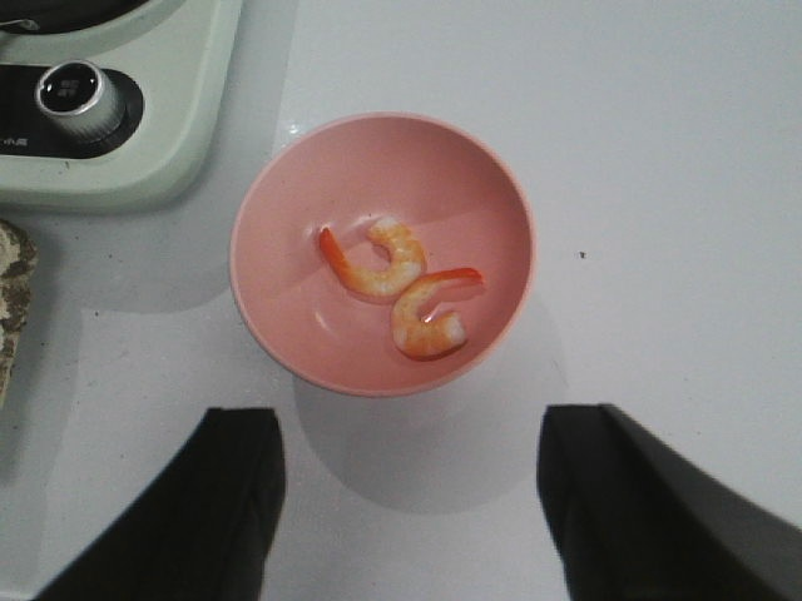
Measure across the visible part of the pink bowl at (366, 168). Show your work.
True size: about 13.2 cm
Opposite edges: (231, 254), (534, 254)
Apparent size = 534 - 231 = 303 px
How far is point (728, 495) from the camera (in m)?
0.082
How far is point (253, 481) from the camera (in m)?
0.093
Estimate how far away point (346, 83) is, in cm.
37.1
